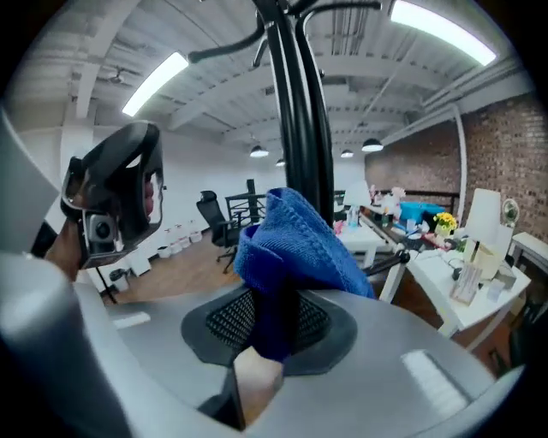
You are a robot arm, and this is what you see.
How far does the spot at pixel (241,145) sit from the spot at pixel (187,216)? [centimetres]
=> Approx. 366.2 cm
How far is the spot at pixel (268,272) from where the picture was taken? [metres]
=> Approx. 0.087 m
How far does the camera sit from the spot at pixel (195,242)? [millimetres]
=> Approx. 2992 mm
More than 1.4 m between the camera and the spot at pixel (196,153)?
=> Yep
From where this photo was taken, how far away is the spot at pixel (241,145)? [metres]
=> Approx. 4.945 m
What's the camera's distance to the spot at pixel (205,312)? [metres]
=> Approx. 0.064 m
